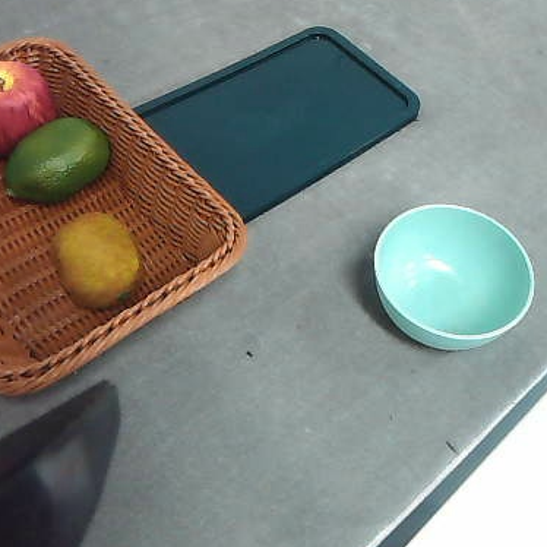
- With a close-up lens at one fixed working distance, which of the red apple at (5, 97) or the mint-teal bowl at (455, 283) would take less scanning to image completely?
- the red apple
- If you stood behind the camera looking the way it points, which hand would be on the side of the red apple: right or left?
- left
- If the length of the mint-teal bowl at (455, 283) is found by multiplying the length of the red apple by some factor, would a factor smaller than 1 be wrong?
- yes
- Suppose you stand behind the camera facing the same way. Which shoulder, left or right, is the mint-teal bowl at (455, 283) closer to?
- right
